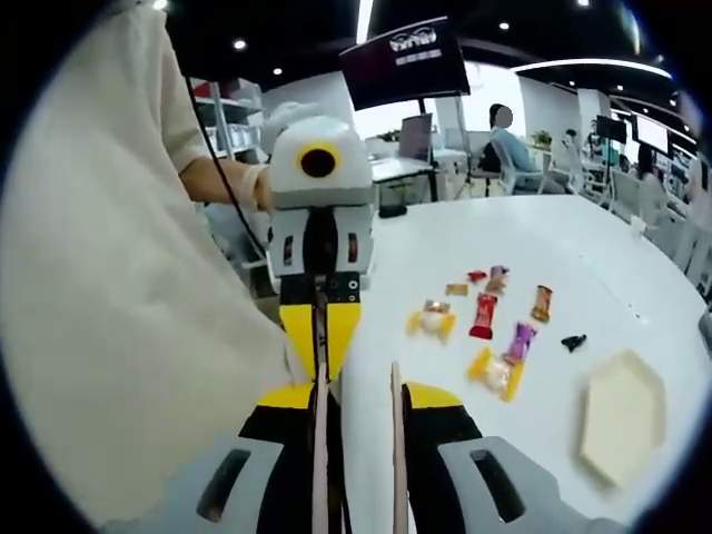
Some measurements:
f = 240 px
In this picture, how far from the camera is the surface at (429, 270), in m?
0.476 metres
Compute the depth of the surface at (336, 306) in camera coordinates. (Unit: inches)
5.6 inches
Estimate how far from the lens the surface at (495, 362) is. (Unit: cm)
25.3 centimetres
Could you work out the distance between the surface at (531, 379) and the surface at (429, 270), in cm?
29.9 centimetres
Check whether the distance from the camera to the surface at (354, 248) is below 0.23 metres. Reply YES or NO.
YES
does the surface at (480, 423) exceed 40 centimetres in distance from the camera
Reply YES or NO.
NO
